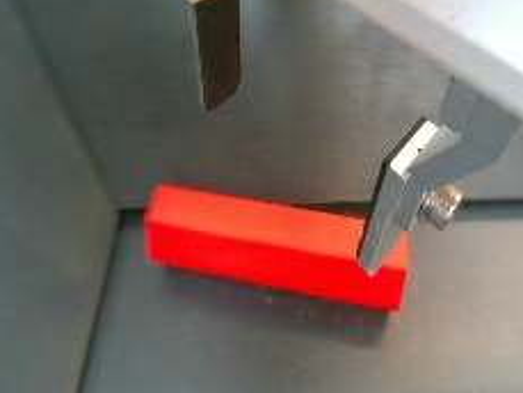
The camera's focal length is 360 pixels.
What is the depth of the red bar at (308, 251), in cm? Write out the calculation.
True span ~ 14.6 cm
Edges: (148, 219), (407, 271)
Span in pixels = sqrt((407 - 148)**2 + (271 - 219)**2) = 264 px
Depth = focal length * true span / span in pixels = 360 * 14.6 / 264 = 19.9 cm
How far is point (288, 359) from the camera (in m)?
0.206
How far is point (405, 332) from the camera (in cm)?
21.0
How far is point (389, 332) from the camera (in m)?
0.211
